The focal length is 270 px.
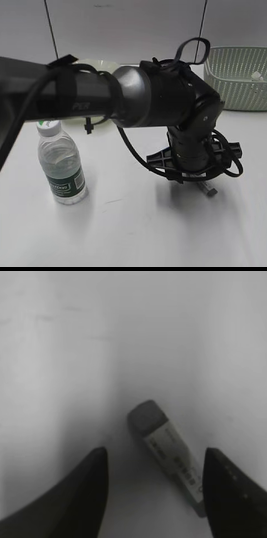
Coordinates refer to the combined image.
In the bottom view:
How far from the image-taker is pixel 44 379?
13.0 centimetres

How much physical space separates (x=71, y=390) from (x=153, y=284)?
6.6 centimetres

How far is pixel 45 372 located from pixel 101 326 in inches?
1.32

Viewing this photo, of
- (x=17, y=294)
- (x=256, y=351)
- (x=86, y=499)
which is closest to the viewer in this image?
(x=86, y=499)

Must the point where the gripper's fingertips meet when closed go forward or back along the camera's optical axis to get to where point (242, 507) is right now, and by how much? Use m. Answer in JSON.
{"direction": "back", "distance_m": 0.046}

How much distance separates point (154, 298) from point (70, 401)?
0.065m

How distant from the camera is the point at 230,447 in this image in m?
0.152

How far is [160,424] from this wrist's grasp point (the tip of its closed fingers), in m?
0.024

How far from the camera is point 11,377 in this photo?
127mm

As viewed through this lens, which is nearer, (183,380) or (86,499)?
(86,499)

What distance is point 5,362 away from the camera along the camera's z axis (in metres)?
0.126

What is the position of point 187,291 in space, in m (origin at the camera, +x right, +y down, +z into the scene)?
(0.027, -0.057, 0.135)

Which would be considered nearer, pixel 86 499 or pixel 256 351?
pixel 86 499

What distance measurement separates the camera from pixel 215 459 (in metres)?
0.103

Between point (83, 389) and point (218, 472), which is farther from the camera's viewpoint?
point (83, 389)

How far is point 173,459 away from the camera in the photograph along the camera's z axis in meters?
0.133

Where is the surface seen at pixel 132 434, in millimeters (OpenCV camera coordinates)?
(-1, 15, 140)

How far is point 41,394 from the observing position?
5.15 inches

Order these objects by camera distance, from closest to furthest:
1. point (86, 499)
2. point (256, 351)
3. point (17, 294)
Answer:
point (86, 499), point (17, 294), point (256, 351)

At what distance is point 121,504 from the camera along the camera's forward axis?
0.145 meters

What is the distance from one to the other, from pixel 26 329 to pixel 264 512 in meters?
0.116

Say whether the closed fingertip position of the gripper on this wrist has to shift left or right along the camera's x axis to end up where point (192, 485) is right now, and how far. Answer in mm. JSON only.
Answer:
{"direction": "right", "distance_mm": 20}

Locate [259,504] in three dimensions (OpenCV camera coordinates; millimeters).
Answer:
(35, 27, 75)

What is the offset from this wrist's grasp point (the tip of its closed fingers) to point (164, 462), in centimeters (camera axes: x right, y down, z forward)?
(0.5, -0.3, 1.2)

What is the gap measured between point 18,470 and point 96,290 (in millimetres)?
92

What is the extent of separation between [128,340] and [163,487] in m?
0.079

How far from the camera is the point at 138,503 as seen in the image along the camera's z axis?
5.78 inches
